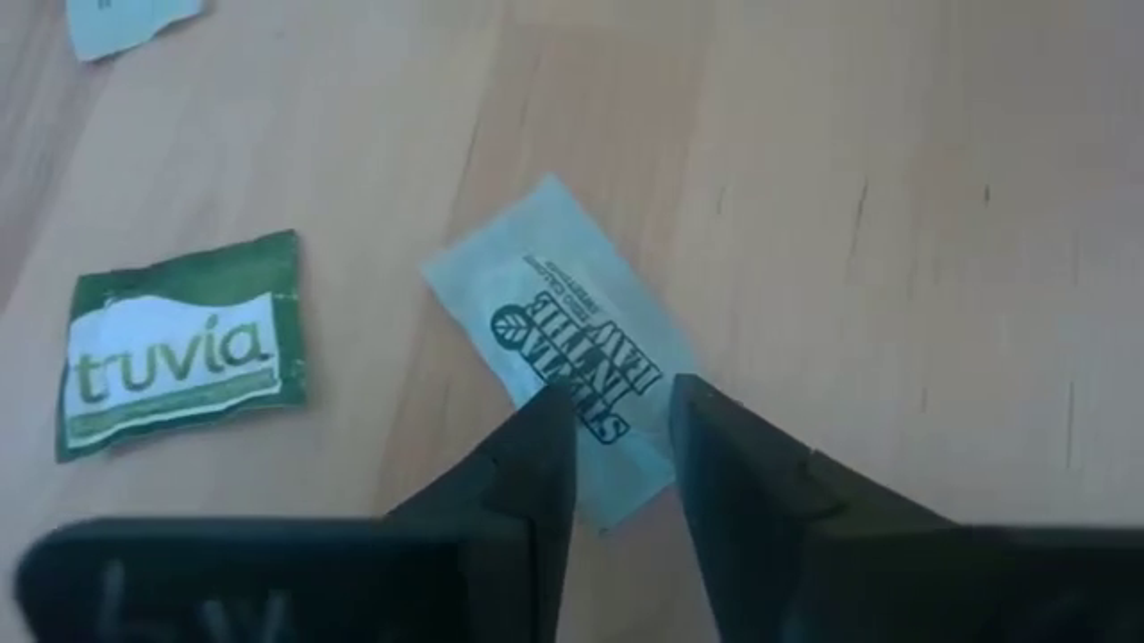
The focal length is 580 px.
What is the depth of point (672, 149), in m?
0.115
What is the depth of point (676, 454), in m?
0.101
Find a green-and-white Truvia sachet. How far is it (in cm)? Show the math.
Position in the image: (185, 329)
Edge pixels: (65, 370), (299, 318)
Apparent size = √((299 - 65)² + (370 - 318)²) = 240 px
True size ≈ 4.8 cm
Distance = focal length × true size / apparent size = 580 × 4.8 / 240 = 11.6 cm
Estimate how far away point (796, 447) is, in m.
0.077
